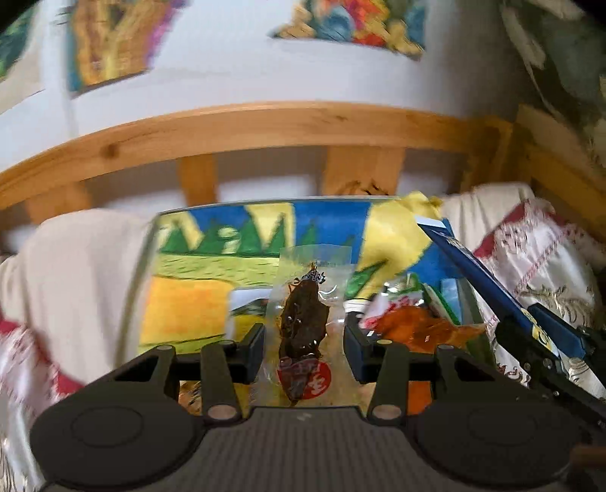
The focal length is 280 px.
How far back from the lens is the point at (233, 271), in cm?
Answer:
28.9cm
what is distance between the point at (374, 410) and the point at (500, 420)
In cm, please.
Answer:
3.2cm
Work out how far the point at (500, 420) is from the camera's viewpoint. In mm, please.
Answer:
46mm
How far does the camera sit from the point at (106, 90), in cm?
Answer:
25.9cm
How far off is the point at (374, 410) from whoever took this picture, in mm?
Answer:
61mm
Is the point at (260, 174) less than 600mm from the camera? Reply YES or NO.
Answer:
YES
